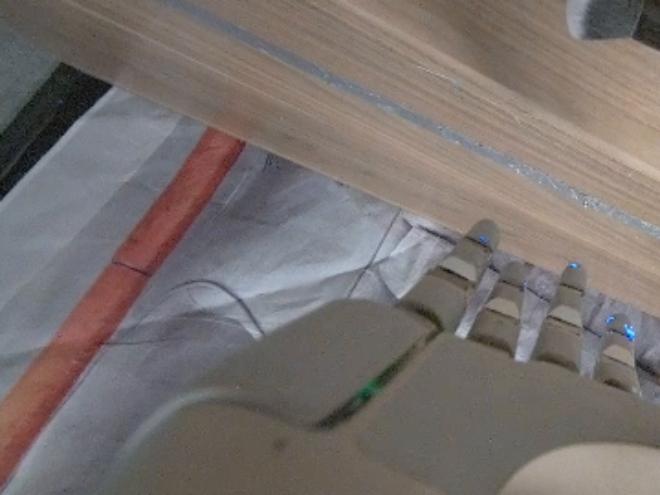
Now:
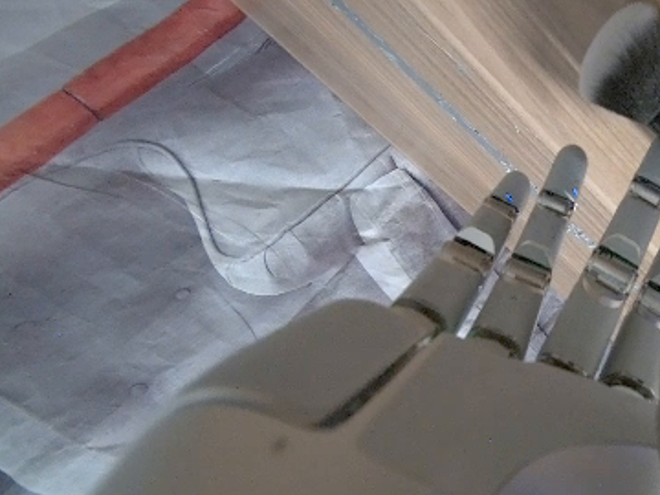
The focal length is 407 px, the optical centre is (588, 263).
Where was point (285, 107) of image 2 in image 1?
[300, 209]
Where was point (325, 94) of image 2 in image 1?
[331, 185]
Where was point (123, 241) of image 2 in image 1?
[197, 374]
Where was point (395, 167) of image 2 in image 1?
[410, 228]
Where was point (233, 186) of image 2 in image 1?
[277, 294]
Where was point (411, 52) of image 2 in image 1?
[407, 93]
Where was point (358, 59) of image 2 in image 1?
[358, 129]
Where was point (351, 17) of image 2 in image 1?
[346, 87]
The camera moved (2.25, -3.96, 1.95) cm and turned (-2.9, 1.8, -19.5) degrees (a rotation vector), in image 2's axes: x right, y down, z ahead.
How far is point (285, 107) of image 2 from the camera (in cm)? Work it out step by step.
Match in image 1: (300, 209)
Lens distortion: small, but non-square pixels can throw off triangulation
Depth: about 48.1 cm
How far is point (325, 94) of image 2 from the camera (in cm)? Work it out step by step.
Match in image 1: (331, 185)
Lens distortion: small, but non-square pixels can throw off triangulation
Depth: about 49.7 cm
